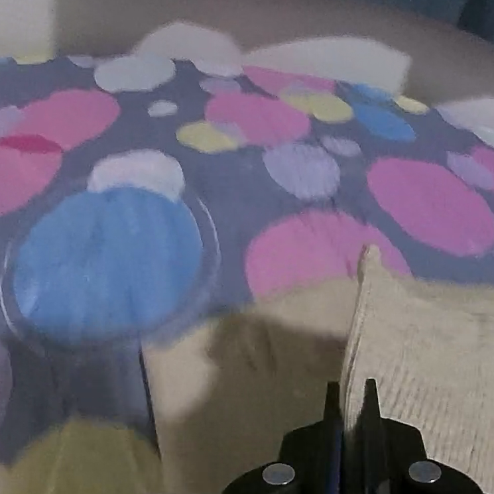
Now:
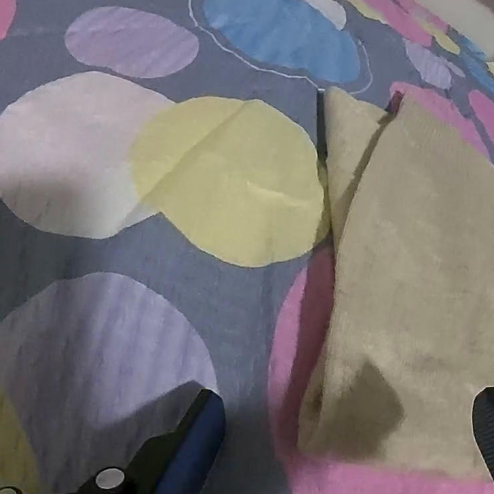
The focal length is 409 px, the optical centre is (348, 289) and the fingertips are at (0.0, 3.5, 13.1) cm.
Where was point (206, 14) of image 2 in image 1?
[17, 295]
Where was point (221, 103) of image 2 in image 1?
[43, 445]
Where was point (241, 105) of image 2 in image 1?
[58, 433]
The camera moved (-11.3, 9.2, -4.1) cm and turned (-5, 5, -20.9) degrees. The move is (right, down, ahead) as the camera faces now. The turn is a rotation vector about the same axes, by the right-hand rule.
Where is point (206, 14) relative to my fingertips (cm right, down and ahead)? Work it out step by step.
In image 1: (17, 295)
Lens distortion: too large to triangulate
Depth by eye ≈ 20.7 cm
Right of the camera ≈ -9.1 cm
Down from the camera ≈ -17.7 cm
Offset = (right, down, depth) − fingertips = (-9.1, -17.7, 20.7) − (0.0, 3.5, 13.1) = (-9.1, -21.2, 7.6) cm
Would the fingertips close on that exact spot? no
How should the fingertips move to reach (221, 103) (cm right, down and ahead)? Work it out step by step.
In image 1: (43, 445)
Lens distortion: too large to triangulate
Depth by eye ≈ 17.4 cm
Right of the camera ≈ -6.0 cm
Down from the camera ≈ -8.9 cm
Offset = (right, down, depth) − fingertips = (-6.0, -8.9, 17.4) − (0.0, 3.5, 13.1) = (-6.0, -12.4, 4.3) cm
Would the fingertips close on that exact spot? no
